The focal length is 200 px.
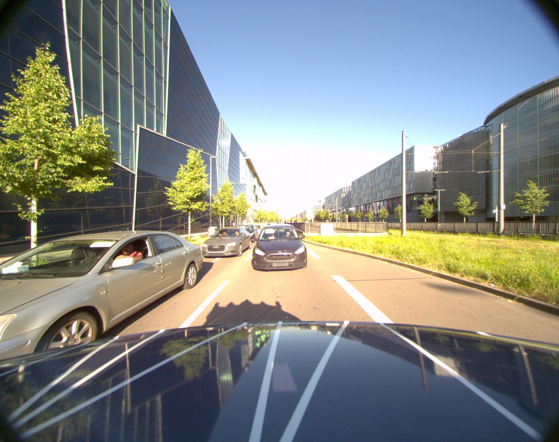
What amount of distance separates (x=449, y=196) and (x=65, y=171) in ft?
239

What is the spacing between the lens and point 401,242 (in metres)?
13.0

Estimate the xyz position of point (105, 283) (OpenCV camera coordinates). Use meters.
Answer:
(-2.32, 0.80, 2.60)

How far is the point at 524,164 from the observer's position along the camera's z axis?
35925 mm

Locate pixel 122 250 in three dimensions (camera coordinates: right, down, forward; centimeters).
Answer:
(-253, 44, 313)

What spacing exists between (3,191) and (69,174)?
172 cm

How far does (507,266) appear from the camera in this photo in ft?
20.7

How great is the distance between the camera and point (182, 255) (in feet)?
15.2

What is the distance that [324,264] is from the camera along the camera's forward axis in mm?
7591

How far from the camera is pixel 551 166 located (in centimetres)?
3283

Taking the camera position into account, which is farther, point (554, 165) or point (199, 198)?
point (554, 165)

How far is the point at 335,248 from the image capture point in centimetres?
1115

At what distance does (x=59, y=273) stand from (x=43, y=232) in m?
10.3

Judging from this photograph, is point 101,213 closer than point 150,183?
Yes

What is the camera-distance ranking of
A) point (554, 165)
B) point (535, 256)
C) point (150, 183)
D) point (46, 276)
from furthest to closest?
point (554, 165), point (150, 183), point (535, 256), point (46, 276)

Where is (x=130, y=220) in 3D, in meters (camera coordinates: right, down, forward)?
(-11.78, -0.23, 15.37)

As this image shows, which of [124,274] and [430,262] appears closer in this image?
[124,274]

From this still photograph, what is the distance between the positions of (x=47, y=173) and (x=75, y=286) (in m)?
6.62

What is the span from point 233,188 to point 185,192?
10306mm

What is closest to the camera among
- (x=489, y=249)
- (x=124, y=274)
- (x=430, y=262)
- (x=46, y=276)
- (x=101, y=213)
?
(x=124, y=274)

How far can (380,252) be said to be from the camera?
28.0 feet

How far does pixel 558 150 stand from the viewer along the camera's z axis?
105 feet

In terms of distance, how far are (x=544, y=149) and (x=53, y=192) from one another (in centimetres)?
6006
